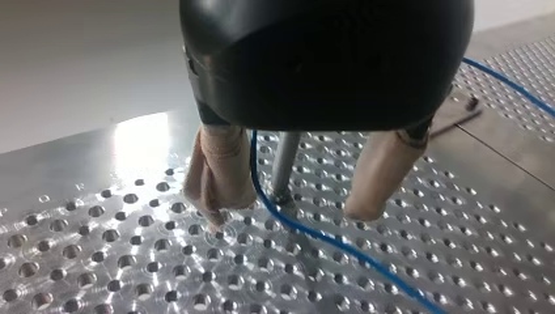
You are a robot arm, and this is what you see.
- depth difference (pixel (130, 38) farther than pixel (450, 200)) (cm): 10.4
- pixel (450, 200) to pixel (471, 280) dist (cm): 6.8
- camera-nearest of pixel (118, 68) and pixel (525, 220): pixel (525, 220)
- pixel (87, 185) range from camera (cm): 23.9
